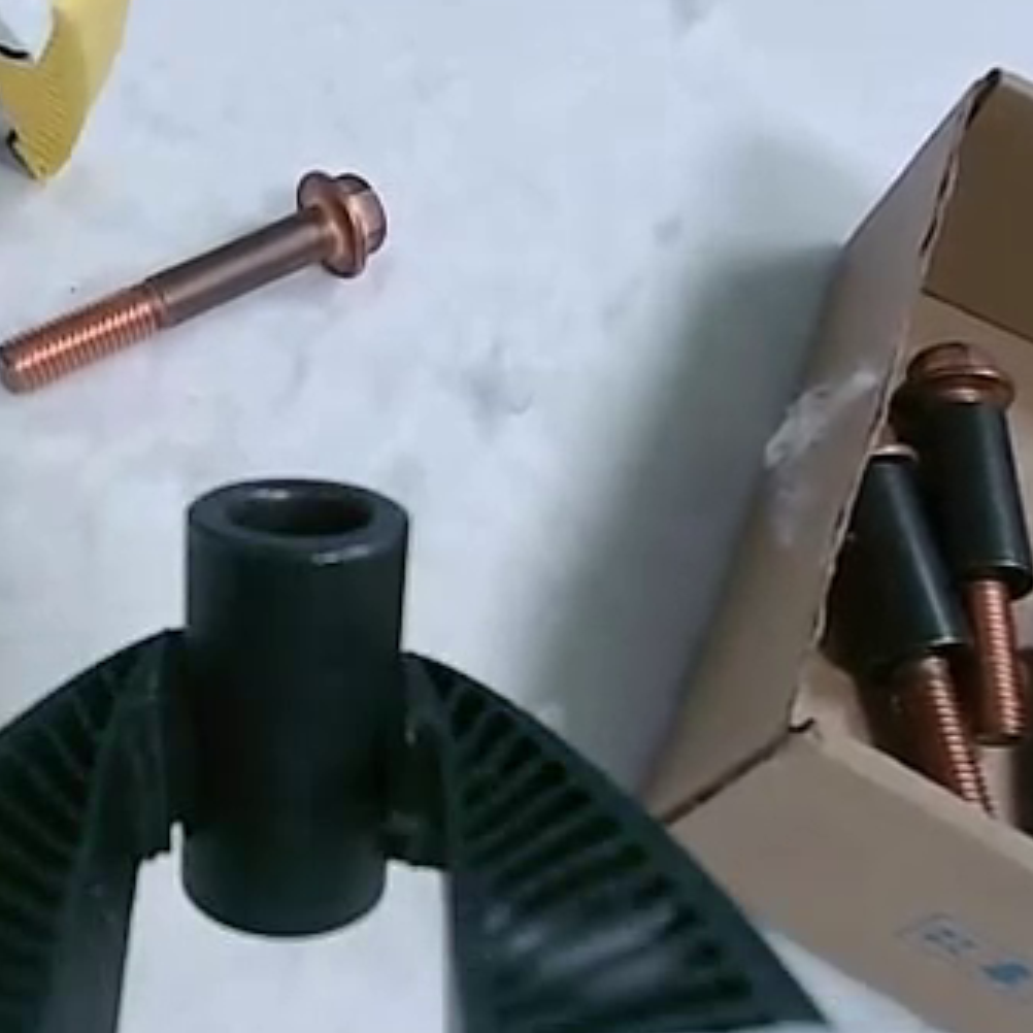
will need to grip the upright black sleeve, how wide is it
~0.021 metres

How long would the upright black sleeve be if I held it up to a ruler?
~0.044 metres

